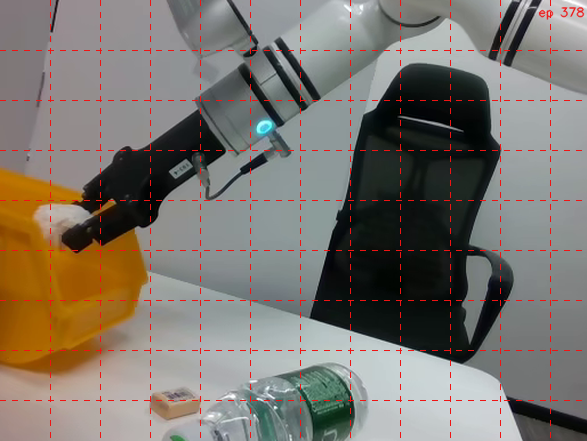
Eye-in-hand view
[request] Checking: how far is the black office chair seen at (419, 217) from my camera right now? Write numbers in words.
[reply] Two hundred twenty-three centimetres.
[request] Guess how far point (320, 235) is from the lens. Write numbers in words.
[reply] Eighty-nine centimetres.
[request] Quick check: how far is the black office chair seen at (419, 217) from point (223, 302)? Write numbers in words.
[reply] One hundred forty-nine centimetres.
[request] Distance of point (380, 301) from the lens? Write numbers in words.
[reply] Two hundred nineteen centimetres.
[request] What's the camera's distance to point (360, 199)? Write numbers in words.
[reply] Two hundred twenty-five centimetres.
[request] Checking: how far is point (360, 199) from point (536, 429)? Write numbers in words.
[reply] One hundred thirteen centimetres.
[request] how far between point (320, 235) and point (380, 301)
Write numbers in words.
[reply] One hundred thirty-five centimetres.
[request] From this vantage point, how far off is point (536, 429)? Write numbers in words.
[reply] Two hundred sixty-one centimetres.
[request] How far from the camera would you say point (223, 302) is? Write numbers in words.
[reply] Eighty-two centimetres.
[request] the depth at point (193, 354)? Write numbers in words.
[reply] Sixty-four centimetres.
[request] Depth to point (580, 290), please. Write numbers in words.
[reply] Two hundred fifty-one centimetres.
